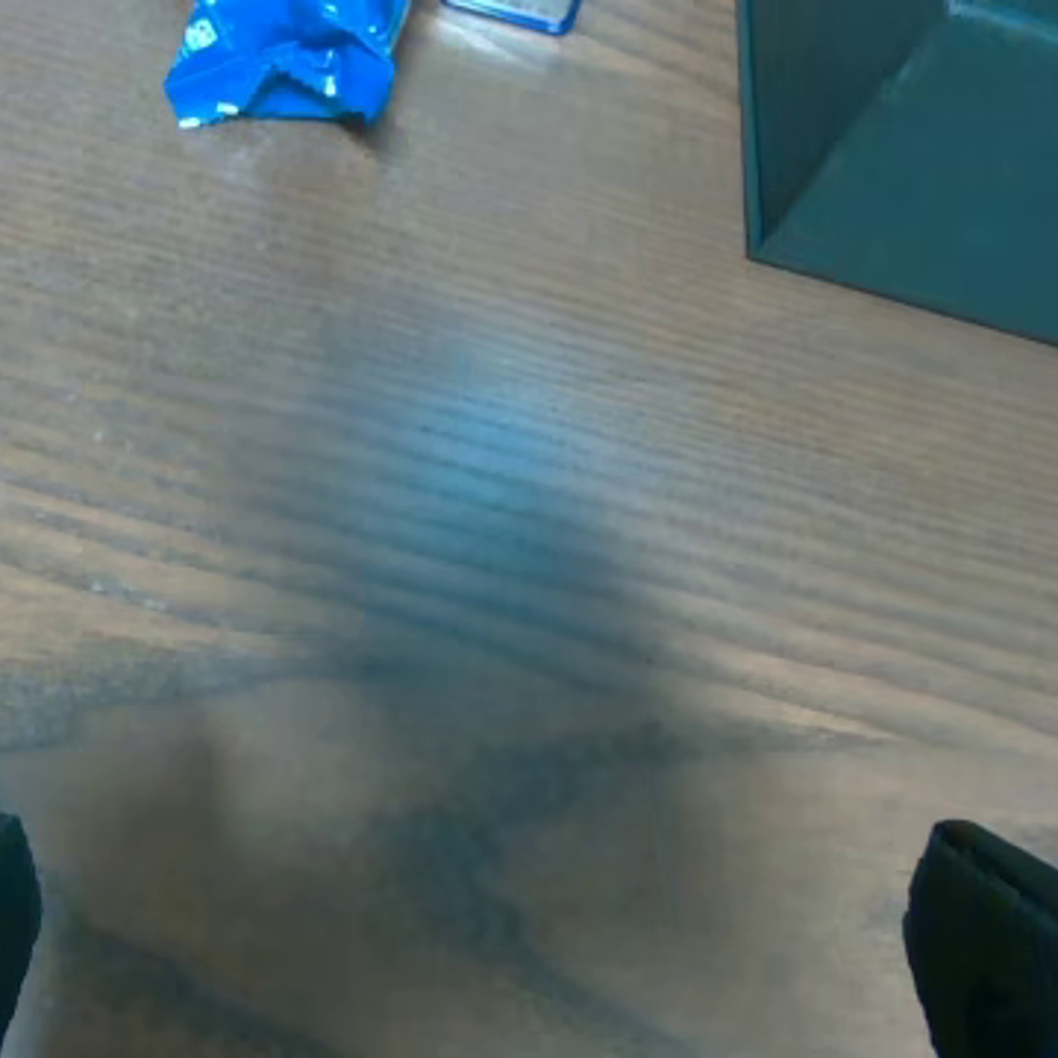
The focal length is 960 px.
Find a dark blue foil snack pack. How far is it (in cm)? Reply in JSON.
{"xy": [277, 57], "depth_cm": 22.9}
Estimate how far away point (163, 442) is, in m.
0.193
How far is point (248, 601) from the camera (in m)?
0.184
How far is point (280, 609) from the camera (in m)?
0.184
